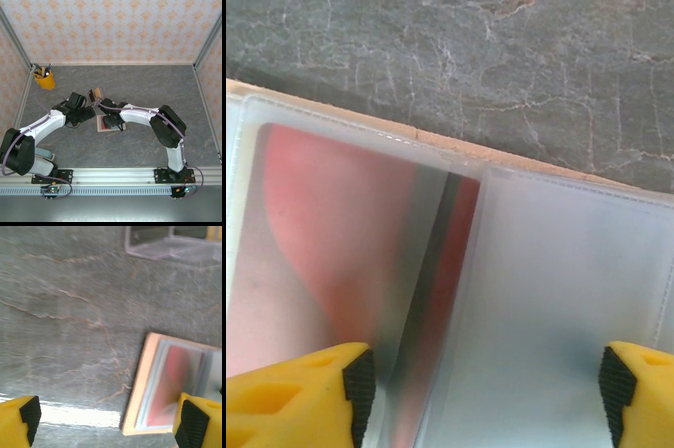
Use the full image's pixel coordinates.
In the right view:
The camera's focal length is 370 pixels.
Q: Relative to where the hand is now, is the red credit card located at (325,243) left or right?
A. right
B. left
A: B.
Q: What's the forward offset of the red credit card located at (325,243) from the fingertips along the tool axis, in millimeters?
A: 11mm
